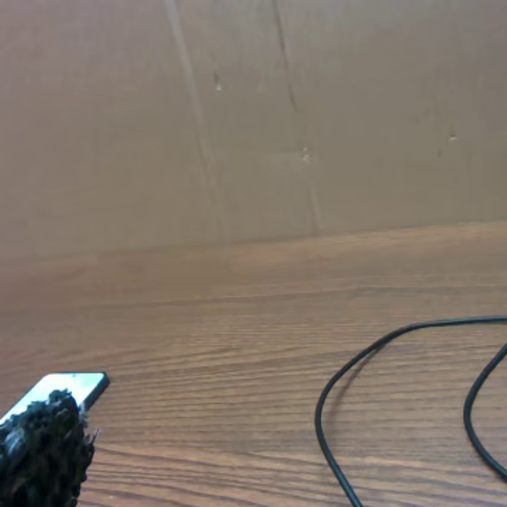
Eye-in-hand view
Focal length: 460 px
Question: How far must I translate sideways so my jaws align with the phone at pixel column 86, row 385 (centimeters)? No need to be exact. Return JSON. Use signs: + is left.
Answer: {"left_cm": 22}

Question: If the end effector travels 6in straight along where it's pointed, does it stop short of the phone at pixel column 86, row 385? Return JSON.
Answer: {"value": true}

